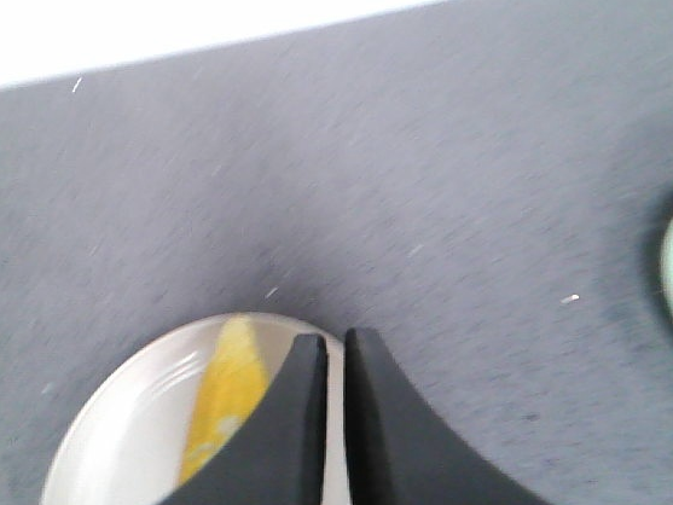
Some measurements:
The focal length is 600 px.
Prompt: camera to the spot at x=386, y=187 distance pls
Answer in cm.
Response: The depth is 44.6 cm.

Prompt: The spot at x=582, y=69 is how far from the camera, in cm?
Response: Looks like 49.7 cm.

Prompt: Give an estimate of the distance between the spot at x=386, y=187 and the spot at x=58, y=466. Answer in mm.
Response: My estimate is 274 mm.

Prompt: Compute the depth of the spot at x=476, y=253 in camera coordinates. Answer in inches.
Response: 16.2 in, roughly.

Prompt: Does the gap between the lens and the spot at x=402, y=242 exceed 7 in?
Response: yes

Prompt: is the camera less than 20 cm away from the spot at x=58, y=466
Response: no

